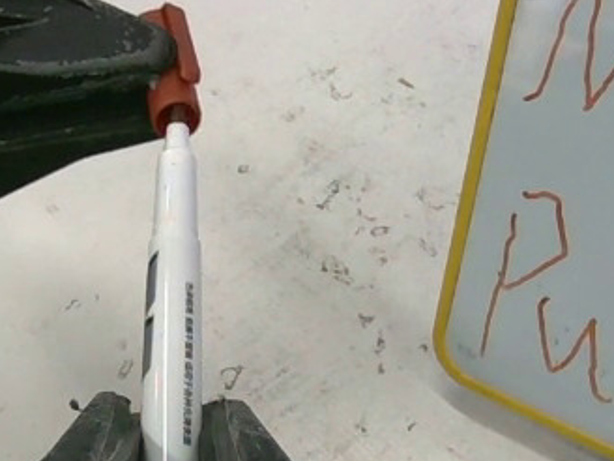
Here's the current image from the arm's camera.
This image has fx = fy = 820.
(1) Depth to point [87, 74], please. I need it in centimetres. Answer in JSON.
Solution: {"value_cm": 17.8}
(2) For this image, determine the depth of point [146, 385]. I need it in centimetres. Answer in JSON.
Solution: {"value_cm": 13.3}
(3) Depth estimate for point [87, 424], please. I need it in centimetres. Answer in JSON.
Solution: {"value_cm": 11.7}
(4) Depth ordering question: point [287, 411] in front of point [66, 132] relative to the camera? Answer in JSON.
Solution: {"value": false}
